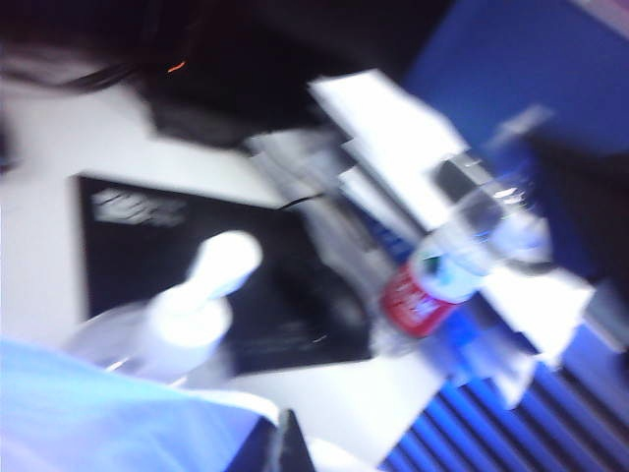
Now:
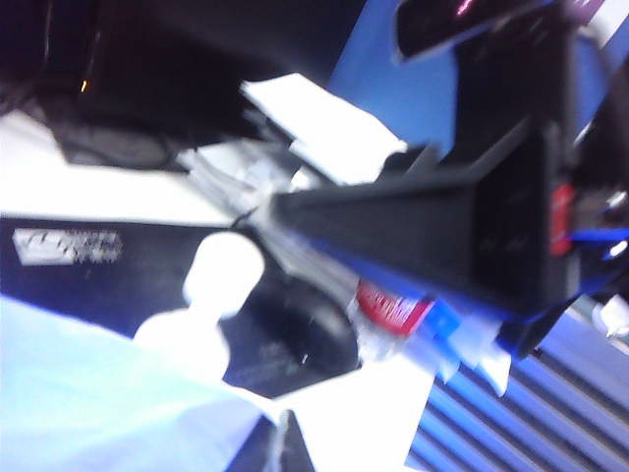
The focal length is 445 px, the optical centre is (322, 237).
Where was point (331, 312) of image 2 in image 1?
[352, 302]
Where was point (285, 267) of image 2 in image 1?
[324, 255]
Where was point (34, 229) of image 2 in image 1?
[122, 190]
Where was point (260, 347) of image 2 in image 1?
[281, 324]
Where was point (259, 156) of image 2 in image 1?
[322, 147]
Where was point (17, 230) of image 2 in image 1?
[106, 189]
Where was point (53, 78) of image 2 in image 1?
[156, 54]
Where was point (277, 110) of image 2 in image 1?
[342, 108]
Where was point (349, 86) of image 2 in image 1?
[425, 86]
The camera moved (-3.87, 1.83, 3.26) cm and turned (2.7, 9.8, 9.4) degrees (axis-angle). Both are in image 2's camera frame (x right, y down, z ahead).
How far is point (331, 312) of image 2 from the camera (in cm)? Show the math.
Match in image 1: (352, 302)
Lens distortion: small
With the camera's turn undone = (352, 302) rotated by (-2.7, -9.8, -9.4) degrees = (288, 324)
Disparity in x = 288 - 331 = -43 px
Pixels from centre = 288 - 322 = -34 px
Depth = (focal length * move right - pixels from centre * move ahead) / disparity = (445 * (-3.87) - (-34) * 3.26) / (-43) = (-1722.15 - (-110.84)) / (-43) = -1611.31 / (-43) = 37.5 cm
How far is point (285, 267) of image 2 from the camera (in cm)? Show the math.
Match in image 1: (324, 255)
Lens distortion: small
With the camera's turn undone = (324, 255) rotated by (-2.7, -9.8, -9.4) degrees = (252, 282)
Disparity in x = 252 - 285 = -33 px
Pixels from centre = 252 - 322 = -70 px
Depth = (focal length * move right - pixels from centre * move ahead) / disparity = (445 * (-3.87) - (-70) * 3.26) / (-33) = (-1722.15 - (-228.2)) / (-33) = -1493.95 / (-33) = 45.3 cm
